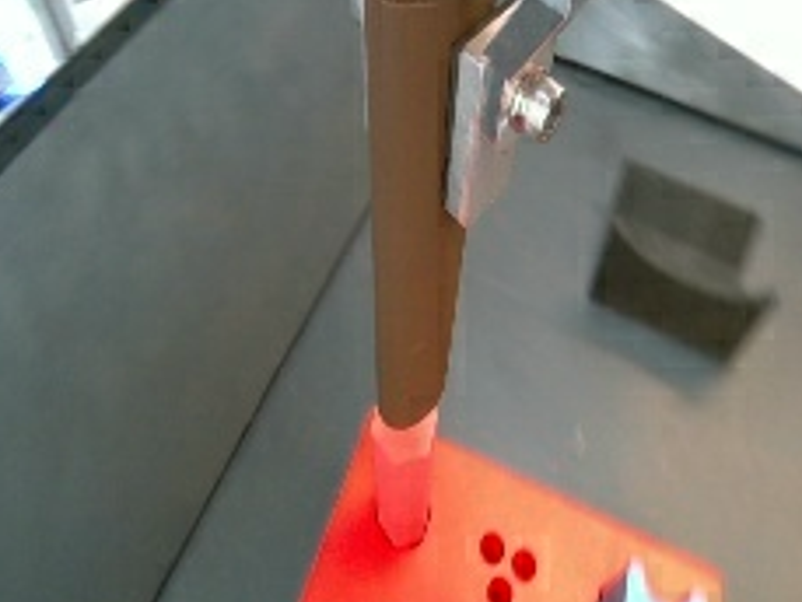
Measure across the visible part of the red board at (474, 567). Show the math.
Physical span ≈ 23.5 cm
Edge pixels: (316, 567), (705, 567)
Span in the image = 705 - 316 = 389 px
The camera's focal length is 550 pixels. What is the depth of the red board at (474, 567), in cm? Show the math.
Depth = focal length · physical span / span in the image = 550 · 23.5 / 389 = 33.2 cm
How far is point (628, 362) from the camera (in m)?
0.450
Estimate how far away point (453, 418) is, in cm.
42.9
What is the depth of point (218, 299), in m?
0.415
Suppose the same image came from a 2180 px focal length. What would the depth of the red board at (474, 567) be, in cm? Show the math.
Depth = focal length · physical span / span in the image = 2180 · 23.5 / 389 = 131.7 cm
